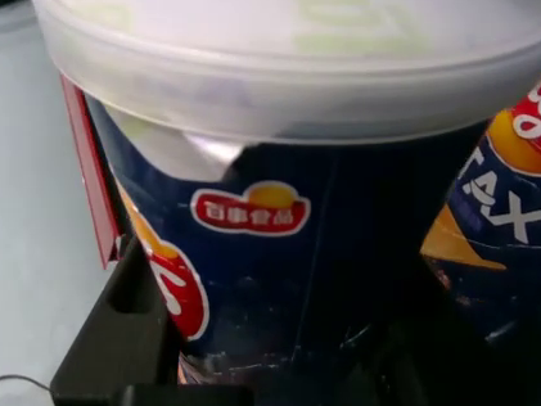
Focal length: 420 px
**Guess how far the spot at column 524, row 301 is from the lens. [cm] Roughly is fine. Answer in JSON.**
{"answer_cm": 18}

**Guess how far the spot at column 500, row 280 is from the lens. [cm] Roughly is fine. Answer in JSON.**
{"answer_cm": 17}

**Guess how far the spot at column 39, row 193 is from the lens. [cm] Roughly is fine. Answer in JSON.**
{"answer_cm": 135}

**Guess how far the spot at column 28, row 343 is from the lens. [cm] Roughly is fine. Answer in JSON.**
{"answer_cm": 108}

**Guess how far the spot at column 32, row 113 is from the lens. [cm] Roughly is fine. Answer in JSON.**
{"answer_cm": 154}

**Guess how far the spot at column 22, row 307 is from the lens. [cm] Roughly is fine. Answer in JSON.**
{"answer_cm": 114}

